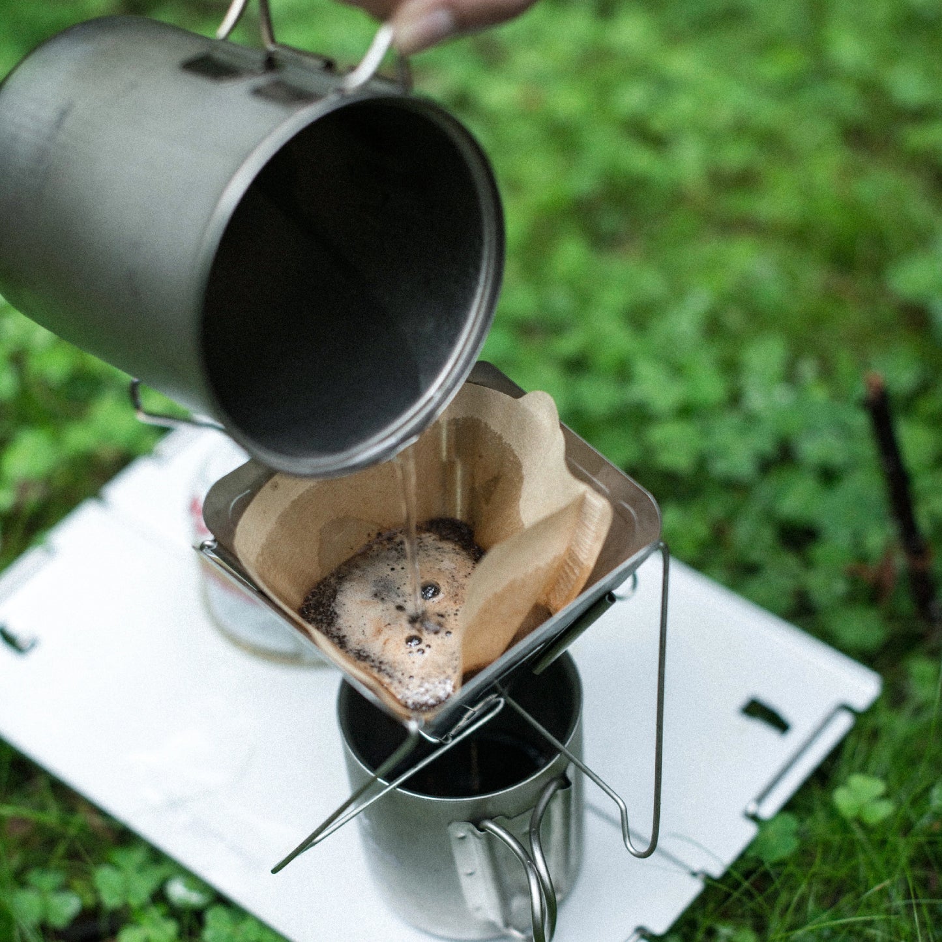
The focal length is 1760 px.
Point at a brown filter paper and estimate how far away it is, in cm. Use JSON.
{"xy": [457, 482], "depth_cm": 59.2}
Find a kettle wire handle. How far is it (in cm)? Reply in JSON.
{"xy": [164, 416], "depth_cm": 61.7}
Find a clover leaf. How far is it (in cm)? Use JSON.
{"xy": [129, 877], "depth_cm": 64.0}
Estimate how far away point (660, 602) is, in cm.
67.5
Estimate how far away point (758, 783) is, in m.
0.627
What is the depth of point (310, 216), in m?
0.539
